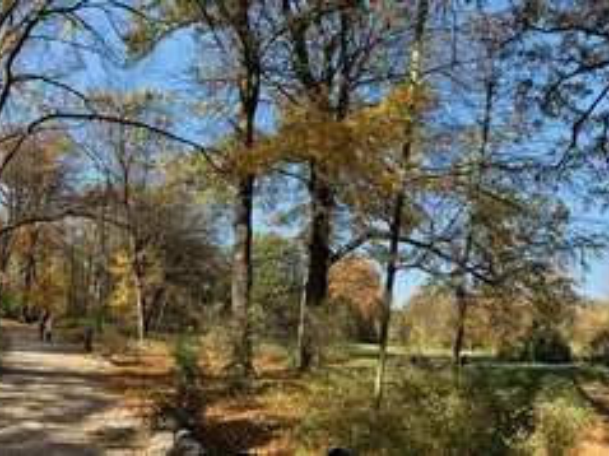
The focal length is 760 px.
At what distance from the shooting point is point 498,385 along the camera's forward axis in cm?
908

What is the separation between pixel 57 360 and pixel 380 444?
585 inches

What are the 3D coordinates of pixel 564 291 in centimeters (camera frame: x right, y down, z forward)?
(522, 129, 1606)

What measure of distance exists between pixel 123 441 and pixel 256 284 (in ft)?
141

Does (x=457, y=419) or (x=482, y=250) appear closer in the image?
(x=457, y=419)

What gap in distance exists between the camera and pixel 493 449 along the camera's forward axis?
821 centimetres

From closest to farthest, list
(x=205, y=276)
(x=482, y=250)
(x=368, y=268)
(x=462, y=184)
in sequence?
1. (x=462, y=184)
2. (x=482, y=250)
3. (x=368, y=268)
4. (x=205, y=276)

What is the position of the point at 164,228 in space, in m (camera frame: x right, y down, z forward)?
(-6.46, 0.00, 34.53)

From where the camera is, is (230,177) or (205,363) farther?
(205,363)

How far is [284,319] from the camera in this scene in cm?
3175

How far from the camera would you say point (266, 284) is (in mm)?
51343

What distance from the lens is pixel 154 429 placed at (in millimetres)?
10432

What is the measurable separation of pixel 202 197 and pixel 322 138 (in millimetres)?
5771

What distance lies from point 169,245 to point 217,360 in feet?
65.3

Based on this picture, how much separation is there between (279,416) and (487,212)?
4.81 meters

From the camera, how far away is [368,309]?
5392 cm

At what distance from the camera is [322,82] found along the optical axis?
16567 mm

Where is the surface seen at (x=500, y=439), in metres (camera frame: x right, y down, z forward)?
(2.05, 2.24, 8.30)

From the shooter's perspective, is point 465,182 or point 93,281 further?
point 93,281

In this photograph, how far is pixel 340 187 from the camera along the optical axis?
13.2m

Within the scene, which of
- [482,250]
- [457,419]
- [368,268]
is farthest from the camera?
[368,268]

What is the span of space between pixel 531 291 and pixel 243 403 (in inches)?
243

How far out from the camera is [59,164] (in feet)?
115
